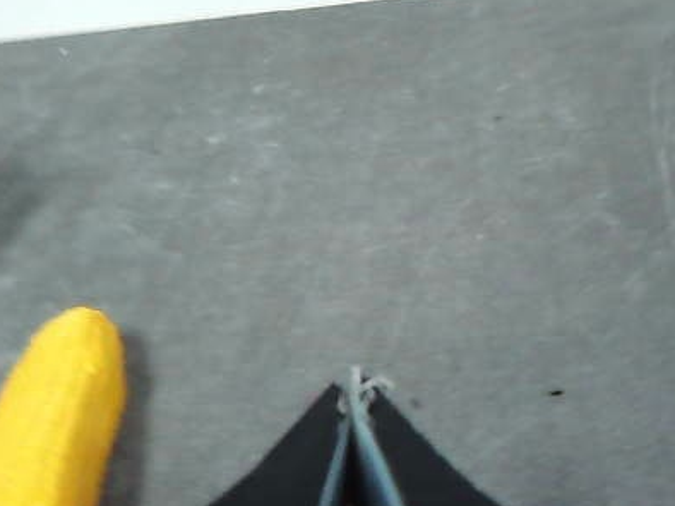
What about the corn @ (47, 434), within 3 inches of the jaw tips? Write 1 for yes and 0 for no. 0
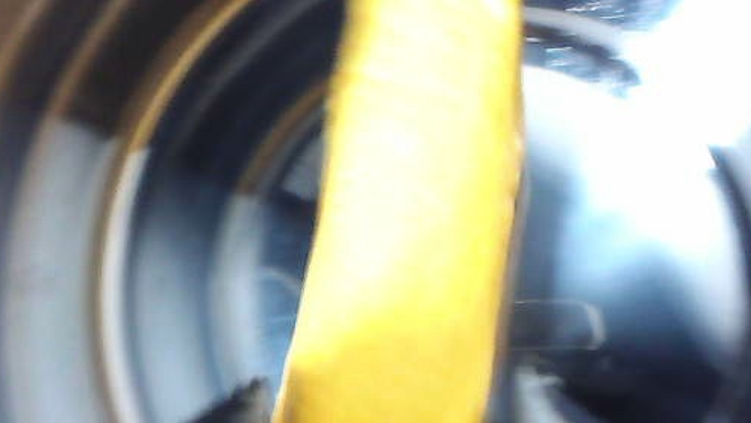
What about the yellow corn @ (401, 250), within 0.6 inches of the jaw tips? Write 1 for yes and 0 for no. 0
